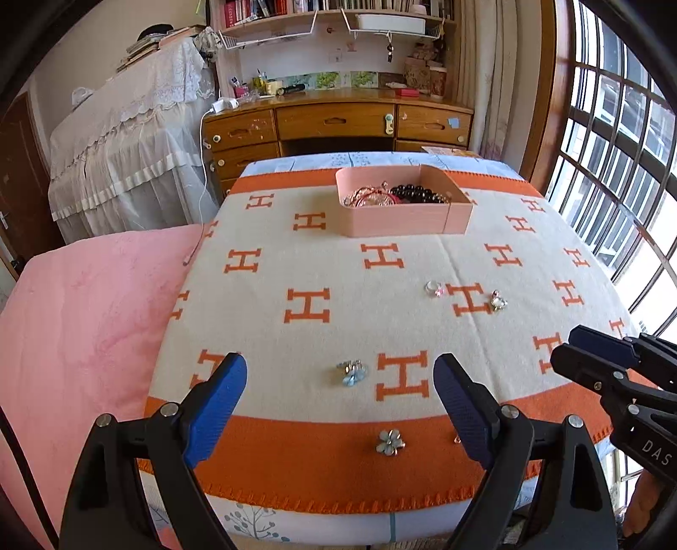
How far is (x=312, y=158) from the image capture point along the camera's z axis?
53.4 cm

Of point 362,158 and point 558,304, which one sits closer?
point 558,304

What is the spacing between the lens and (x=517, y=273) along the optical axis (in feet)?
0.917

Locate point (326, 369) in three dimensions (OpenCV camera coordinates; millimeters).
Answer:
(-10, 72, 219)

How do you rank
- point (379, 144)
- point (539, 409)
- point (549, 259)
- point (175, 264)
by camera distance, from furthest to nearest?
point (379, 144)
point (175, 264)
point (549, 259)
point (539, 409)

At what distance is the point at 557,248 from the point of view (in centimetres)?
30.9

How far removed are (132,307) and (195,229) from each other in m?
0.265

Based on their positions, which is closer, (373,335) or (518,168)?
(373,335)

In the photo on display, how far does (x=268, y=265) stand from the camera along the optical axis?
0.309 meters

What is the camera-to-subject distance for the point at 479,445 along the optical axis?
6.3 centimetres

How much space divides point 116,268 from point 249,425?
65.4 cm

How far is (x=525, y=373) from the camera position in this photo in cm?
19.5

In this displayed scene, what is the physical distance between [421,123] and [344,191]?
31.11 inches

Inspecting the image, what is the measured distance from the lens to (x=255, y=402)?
201 millimetres

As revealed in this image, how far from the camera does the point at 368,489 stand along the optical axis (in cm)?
15.0

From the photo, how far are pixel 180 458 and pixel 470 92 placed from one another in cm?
130.1

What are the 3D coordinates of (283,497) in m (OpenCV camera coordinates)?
(-0.041, 0.159, 0.147)

